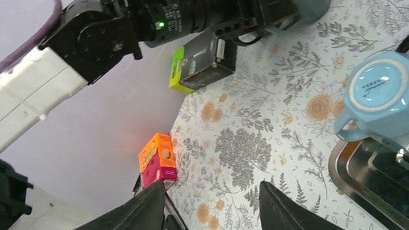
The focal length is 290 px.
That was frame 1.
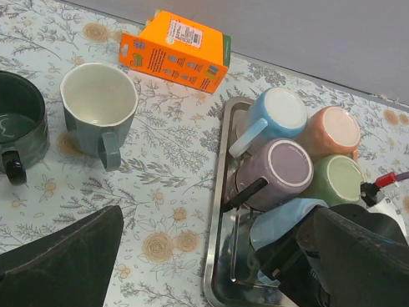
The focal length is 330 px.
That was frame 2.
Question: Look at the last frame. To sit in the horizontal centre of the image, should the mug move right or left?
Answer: right

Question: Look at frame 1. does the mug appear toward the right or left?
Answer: right

